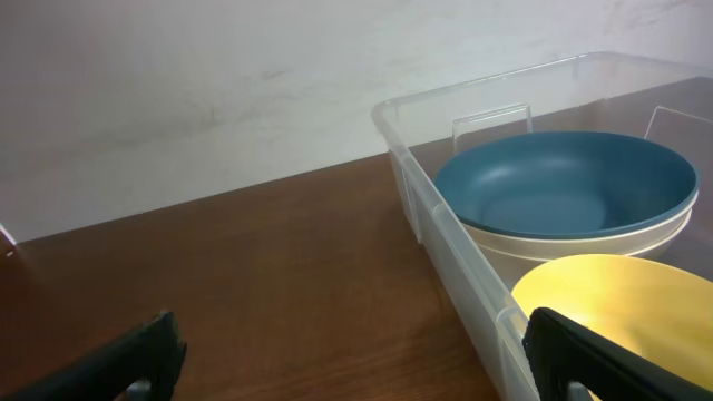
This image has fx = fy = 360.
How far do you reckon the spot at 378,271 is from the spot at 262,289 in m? 0.126m
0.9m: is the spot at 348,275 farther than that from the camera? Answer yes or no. No
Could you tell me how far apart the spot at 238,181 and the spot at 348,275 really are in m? 0.333m
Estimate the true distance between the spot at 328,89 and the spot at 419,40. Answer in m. 0.159m
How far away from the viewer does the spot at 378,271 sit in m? 0.376m
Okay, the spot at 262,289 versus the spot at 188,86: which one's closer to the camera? The spot at 262,289
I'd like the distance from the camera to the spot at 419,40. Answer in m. 0.554m
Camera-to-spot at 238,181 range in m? 0.626m
